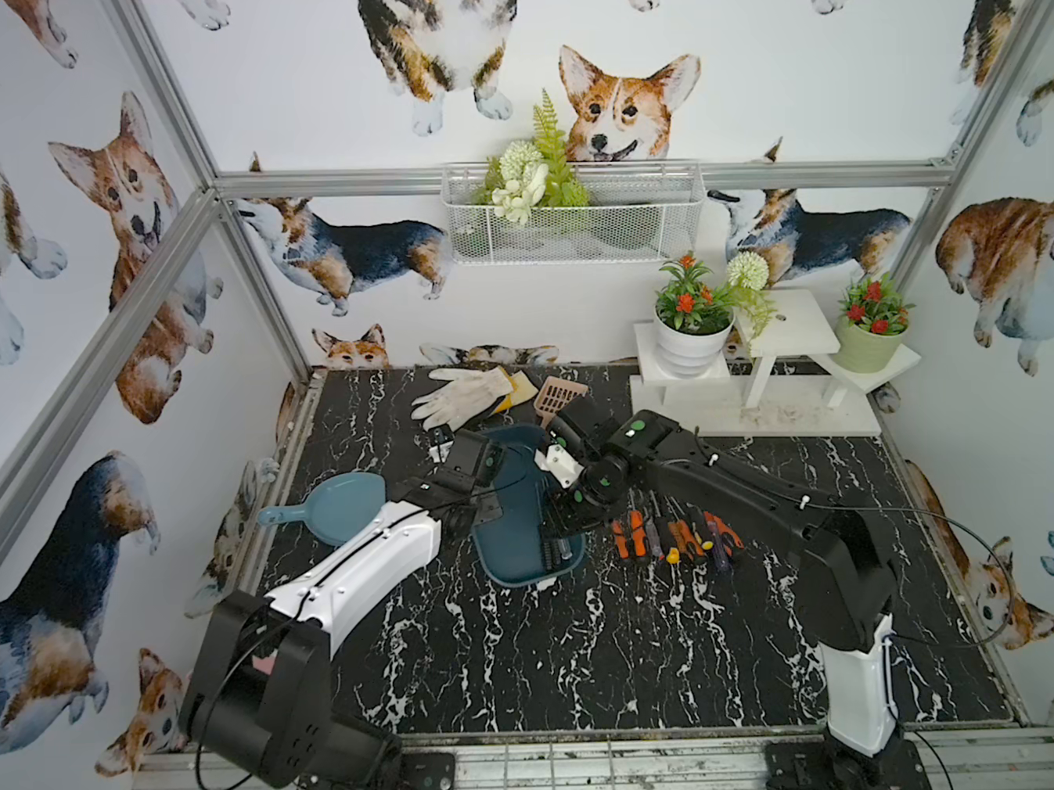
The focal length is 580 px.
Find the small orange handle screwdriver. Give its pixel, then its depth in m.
(687, 533), 0.967 m
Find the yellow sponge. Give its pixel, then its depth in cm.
(523, 387), 119.1 cm
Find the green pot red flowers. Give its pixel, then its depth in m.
(870, 328), 0.938 m
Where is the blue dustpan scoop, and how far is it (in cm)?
(329, 508), 102.9 cm
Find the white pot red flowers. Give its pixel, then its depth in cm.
(693, 318), 88.9 cm
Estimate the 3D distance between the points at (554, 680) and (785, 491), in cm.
47.6
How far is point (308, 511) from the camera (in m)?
1.006
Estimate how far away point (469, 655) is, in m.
0.865
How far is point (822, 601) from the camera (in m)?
0.511
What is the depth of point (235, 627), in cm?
44.0
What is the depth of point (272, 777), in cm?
42.4
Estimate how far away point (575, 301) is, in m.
1.139
